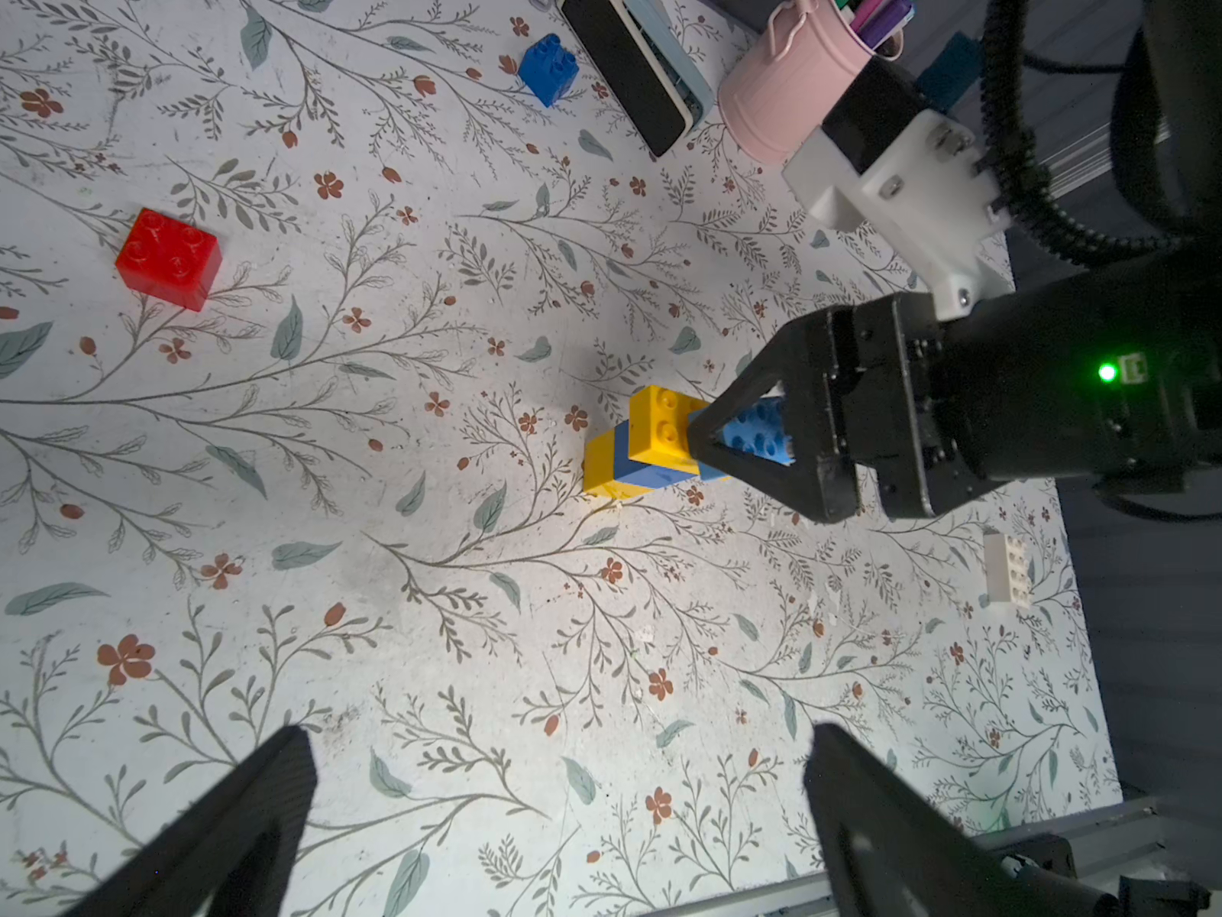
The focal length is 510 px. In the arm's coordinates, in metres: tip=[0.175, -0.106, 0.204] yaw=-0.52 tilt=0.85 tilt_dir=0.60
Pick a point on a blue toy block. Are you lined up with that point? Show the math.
Blue toy block: pixel (549, 65)
Going straight down, the gripper lands at: (388, 661)
Gap right in the image ≈ 0.077 m
Gap up in the image ≈ 0.382 m
Image right, in the arm's axes = (cos(yaw), sin(yaw)) = (cos(-0.52), sin(-0.52)) = (0.868, -0.497)
Image up, in the arm's axes = (-sin(yaw), cos(yaw)) = (0.497, 0.868)
Move = gap right · image right + gap up · image up = 0.077 · (0.868, -0.497) + 0.382 · (0.497, 0.868) = (0.257, 0.293) m
New position = tip + move = (0.175, -0.106) + (0.257, 0.293) = (0.432, 0.187) m
Distance to move = √(0.257² + 0.293²) = 0.390 m
Lined up (within 0.02 m)? 0.390 ≥ 0.02, so no
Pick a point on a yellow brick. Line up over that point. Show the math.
Yellow brick: pixel (661, 409)
Going straight down, the gripper lands at: (388, 661)
Gap right in the image ≈ 0.100 m
Gap up in the image ≈ 0.109 m
Image right, in the arm's axes = (cos(yaw), sin(yaw)) = (cos(-0.52), sin(-0.52)) = (0.868, -0.497)
Image up, in the arm's axes = (-sin(yaw), cos(yaw)) = (0.497, 0.868)
Move = gap right · image right + gap up · image up = 0.100 · (0.868, -0.497) + 0.109 · (0.497, 0.868) = (0.141, 0.045) m
New position = tip + move = (0.175, -0.106) + (0.141, 0.045) = (0.316, -0.061) m
Distance to move = √(0.141² + 0.045²) = 0.148 m
Lined up before moving (within 0.02 m)? 0.148 ≥ 0.02, so no
